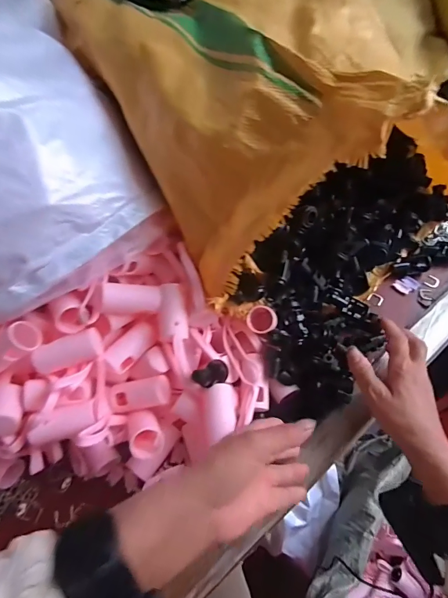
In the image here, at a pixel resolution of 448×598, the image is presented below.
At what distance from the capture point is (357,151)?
0.256 m

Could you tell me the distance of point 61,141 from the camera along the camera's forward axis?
0.322m

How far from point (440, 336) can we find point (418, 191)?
22.8 centimetres

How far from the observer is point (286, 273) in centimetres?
39.8

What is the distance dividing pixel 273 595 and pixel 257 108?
0.846m

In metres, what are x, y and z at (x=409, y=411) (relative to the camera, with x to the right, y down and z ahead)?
(0.174, 0.106, 0.321)

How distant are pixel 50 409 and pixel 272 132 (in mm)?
325

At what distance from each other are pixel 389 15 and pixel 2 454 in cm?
85.6

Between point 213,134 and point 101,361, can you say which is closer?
point 213,134

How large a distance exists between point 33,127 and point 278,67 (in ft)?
0.724

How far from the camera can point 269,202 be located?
11.57 inches

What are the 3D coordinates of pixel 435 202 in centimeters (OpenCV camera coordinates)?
(33.0, -15.0, 53.2)

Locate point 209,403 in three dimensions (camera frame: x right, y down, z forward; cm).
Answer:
(-1.5, 10.7, 34.7)

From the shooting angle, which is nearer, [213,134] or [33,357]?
[213,134]

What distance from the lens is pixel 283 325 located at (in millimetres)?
410

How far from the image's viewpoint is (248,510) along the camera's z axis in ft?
0.823

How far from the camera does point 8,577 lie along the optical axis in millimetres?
181

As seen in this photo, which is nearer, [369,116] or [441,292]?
[369,116]

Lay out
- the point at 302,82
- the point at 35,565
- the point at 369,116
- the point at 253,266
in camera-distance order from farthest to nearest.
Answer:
1. the point at 253,266
2. the point at 302,82
3. the point at 369,116
4. the point at 35,565

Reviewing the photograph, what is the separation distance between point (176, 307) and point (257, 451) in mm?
181

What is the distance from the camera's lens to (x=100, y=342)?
364 mm

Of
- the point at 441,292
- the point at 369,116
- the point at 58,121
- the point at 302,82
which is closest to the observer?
the point at 369,116

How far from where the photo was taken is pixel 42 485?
0.385 metres
